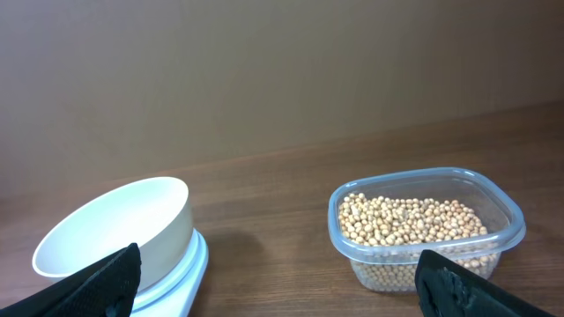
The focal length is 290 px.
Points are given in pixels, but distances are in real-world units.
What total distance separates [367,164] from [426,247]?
28.5cm

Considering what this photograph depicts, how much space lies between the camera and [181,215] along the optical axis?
30.6 cm

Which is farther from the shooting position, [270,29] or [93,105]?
[93,105]

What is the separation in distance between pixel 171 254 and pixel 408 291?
0.241 m

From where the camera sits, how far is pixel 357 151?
1.807 ft

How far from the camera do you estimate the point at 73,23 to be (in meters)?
0.553

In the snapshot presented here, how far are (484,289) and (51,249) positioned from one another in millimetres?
400

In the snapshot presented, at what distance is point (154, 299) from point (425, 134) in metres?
0.520

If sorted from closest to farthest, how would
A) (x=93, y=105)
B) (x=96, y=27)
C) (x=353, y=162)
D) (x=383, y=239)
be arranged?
1. (x=383, y=239)
2. (x=353, y=162)
3. (x=96, y=27)
4. (x=93, y=105)

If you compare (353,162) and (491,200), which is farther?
(353,162)

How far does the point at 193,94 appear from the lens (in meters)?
0.600

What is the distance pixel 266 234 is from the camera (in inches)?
15.56

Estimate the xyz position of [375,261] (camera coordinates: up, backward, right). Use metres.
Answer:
(-0.086, -0.234, 0.080)

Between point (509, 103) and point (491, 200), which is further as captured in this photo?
point (509, 103)

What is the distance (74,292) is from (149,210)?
1.184 ft

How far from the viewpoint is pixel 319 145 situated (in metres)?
0.610

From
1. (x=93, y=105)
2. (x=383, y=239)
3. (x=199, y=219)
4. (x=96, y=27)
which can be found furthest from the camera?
(x=93, y=105)

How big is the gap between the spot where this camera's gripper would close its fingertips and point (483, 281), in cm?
5.7

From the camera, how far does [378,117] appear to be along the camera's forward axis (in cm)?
59.2

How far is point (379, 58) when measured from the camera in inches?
21.17

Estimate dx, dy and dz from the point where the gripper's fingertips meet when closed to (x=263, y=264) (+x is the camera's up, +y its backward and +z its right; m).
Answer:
(-0.095, -0.253, -0.019)

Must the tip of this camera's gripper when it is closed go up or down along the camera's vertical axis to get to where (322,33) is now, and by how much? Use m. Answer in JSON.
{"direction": "up", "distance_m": 0.264}

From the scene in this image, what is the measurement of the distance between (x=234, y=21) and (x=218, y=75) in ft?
0.350

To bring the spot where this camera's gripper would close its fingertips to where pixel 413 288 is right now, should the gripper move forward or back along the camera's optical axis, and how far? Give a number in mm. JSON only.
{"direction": "forward", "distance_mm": 164}

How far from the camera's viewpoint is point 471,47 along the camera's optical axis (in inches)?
20.30

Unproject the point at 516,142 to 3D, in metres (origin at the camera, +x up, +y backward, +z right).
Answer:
(0.025, -0.452, 0.380)

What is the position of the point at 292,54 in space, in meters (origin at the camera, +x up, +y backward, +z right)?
(0.199, -0.547, 0.025)
